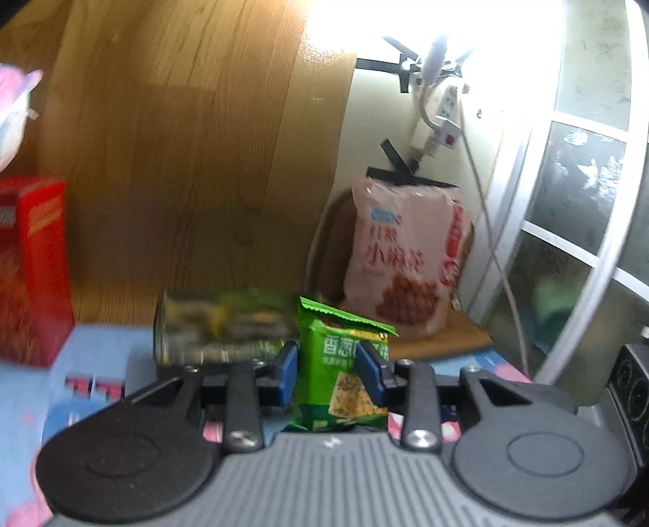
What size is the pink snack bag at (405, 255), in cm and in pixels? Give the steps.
Real size ≈ 23.4 cm
Opposite edges: (397, 330), (413, 185)
Apparent size = sqrt((413 - 397)^2 + (330 - 185)^2) = 146 px
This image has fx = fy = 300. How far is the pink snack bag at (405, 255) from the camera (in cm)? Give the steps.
Distance = focal length * real size / apparent size = 300 * 23.4 / 146 = 48.1 cm
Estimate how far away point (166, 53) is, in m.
0.240
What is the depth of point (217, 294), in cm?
33.2
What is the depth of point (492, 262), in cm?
64.0
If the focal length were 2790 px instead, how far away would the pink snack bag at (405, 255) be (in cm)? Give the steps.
Distance = focal length * real size / apparent size = 2790 * 23.4 / 146 = 447.2 cm
